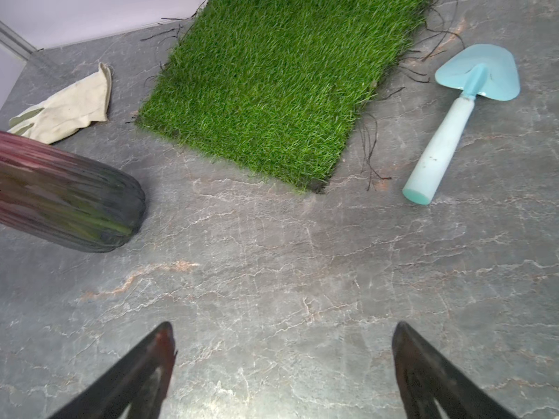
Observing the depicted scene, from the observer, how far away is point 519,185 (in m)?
0.214

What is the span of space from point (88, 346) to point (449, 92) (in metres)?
0.498

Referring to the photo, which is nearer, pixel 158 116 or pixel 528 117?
pixel 528 117

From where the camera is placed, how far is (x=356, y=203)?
0.248 metres

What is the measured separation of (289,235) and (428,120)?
0.621ft

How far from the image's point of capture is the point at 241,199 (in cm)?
28.6

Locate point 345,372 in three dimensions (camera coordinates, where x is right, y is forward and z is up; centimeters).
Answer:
(5.8, 20.8, -13.2)

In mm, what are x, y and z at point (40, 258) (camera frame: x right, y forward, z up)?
(-354, 349, -68)

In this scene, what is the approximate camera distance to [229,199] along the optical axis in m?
0.291

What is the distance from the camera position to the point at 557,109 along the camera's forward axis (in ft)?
0.733

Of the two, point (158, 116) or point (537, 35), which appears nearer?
point (537, 35)

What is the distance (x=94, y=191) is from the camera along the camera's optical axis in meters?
0.256

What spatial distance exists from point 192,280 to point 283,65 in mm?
275

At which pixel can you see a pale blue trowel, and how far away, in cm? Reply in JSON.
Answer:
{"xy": [459, 120], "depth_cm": 22.0}

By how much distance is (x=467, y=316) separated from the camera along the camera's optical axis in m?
0.196

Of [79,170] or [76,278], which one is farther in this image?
[76,278]

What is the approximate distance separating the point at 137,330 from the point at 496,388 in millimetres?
341

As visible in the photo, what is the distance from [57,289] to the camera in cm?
32.3
